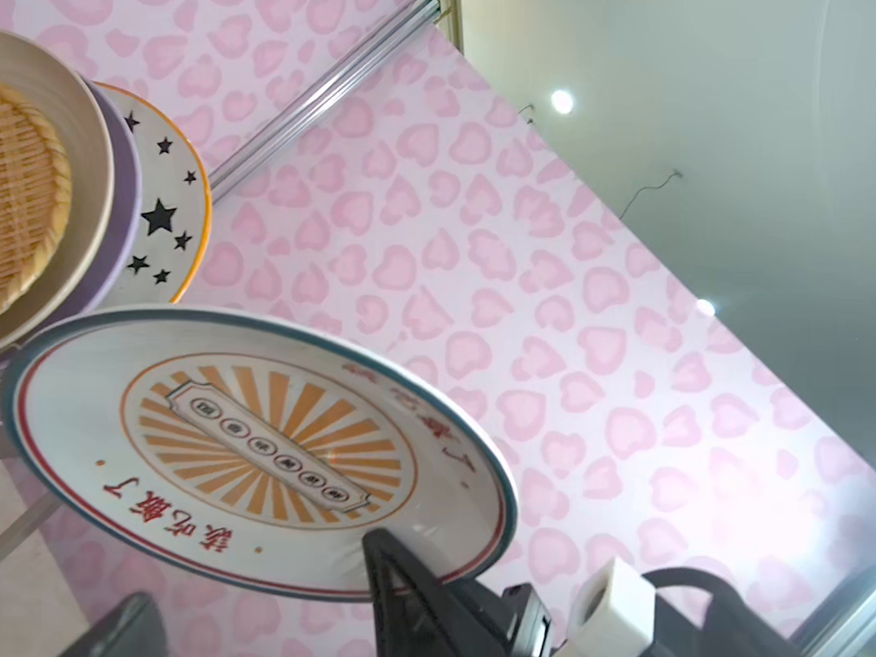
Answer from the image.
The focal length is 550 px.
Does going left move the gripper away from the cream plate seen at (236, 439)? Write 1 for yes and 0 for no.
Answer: 0
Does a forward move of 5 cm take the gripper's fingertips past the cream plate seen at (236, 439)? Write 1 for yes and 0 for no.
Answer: 0
